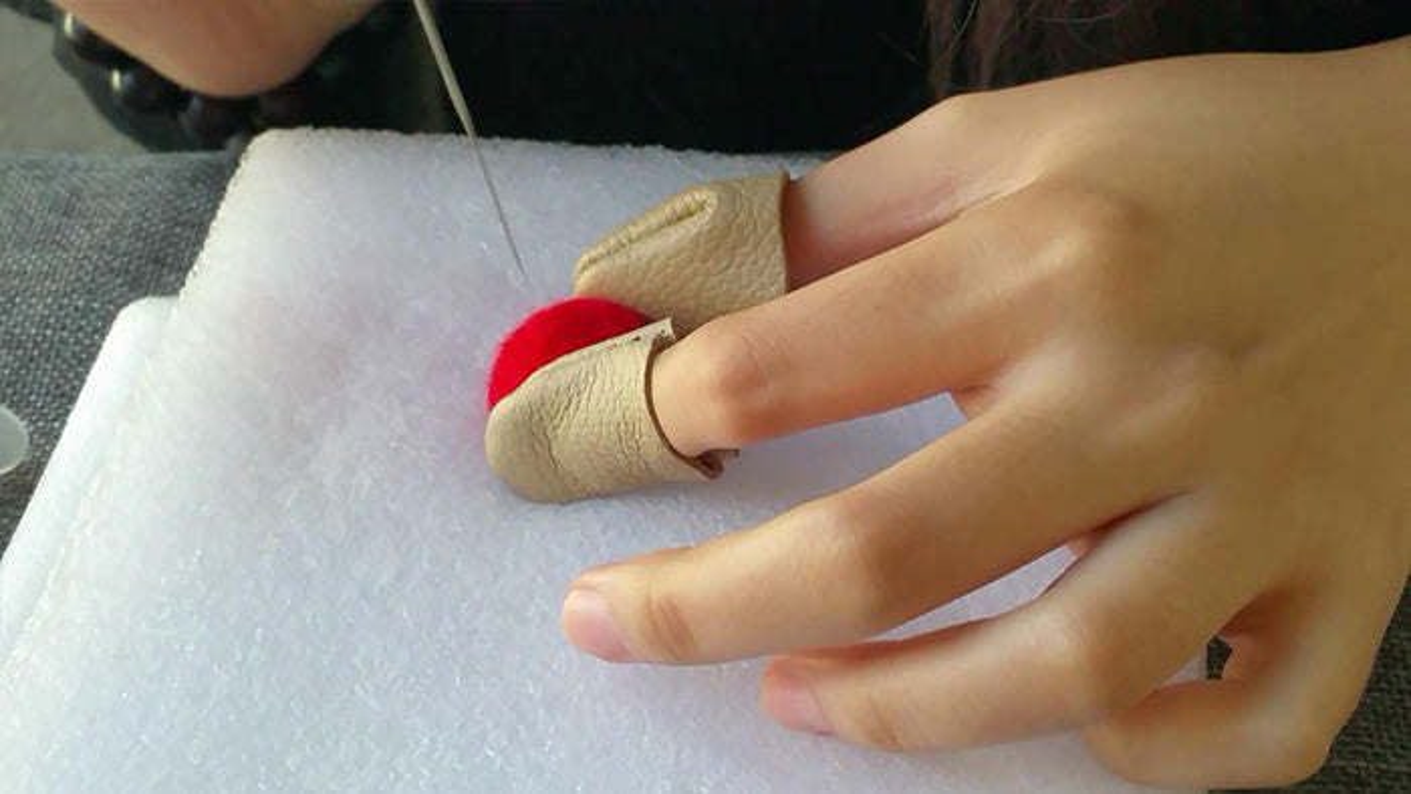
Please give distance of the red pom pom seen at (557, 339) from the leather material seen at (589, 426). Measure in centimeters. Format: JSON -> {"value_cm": 1.6}
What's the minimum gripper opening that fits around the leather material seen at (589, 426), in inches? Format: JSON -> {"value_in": 0.9}
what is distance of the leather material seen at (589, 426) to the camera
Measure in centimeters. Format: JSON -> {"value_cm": 25.3}
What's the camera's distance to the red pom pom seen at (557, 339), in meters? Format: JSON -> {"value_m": 0.264}
